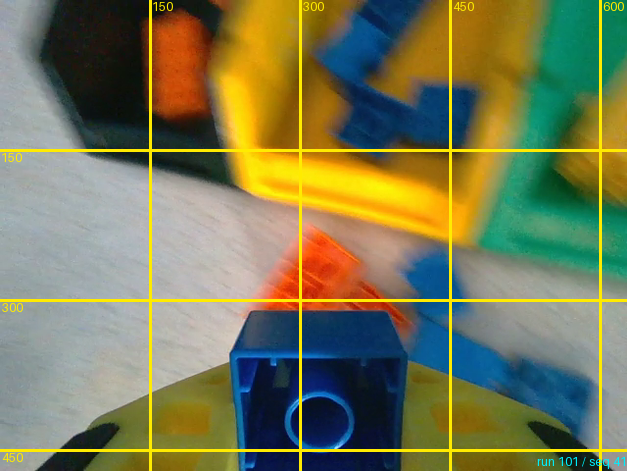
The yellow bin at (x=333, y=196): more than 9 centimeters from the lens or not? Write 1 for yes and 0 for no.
1

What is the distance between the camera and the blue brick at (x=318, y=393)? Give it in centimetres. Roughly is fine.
Somewhere near 7 centimeters.

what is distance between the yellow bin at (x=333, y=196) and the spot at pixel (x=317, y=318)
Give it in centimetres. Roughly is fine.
About 11 centimeters, straight-line.

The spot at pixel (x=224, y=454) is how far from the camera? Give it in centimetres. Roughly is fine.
Close to 6 centimeters.

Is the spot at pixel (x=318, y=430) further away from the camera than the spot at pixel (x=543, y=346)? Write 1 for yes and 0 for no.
0

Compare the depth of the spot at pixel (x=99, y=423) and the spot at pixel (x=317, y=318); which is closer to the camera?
That's the spot at pixel (x=99, y=423).

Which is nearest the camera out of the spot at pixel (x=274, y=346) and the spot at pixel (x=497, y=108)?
The spot at pixel (x=274, y=346).

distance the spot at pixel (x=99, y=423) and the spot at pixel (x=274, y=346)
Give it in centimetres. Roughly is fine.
Around 3 centimeters, point to point.

